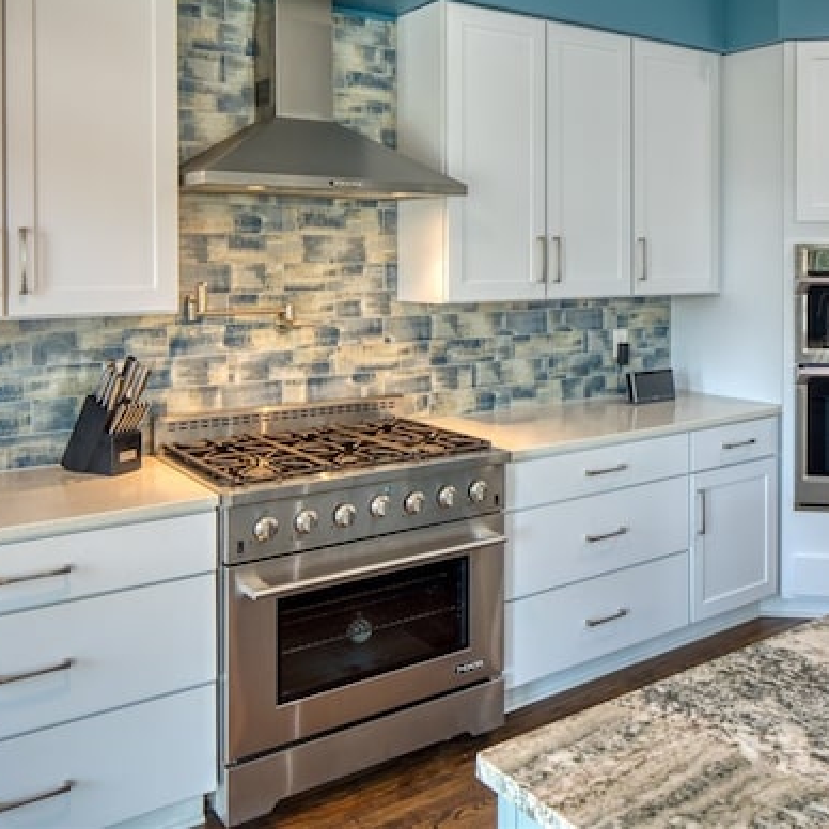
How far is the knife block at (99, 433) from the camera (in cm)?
265.6
